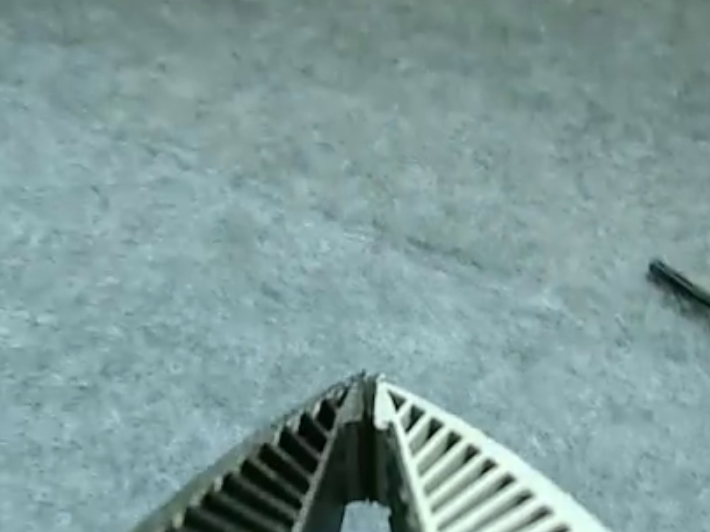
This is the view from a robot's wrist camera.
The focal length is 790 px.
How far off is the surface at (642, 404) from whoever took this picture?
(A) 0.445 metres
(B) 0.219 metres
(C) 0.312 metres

B

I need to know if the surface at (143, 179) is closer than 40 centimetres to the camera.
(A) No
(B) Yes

B

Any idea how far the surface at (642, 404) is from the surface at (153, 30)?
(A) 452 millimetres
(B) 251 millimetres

B

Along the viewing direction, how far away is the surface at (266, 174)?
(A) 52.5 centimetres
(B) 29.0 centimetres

B

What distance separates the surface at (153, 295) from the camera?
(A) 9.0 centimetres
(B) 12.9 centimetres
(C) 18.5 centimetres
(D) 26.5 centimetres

D

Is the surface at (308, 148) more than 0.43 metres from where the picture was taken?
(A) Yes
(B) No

B

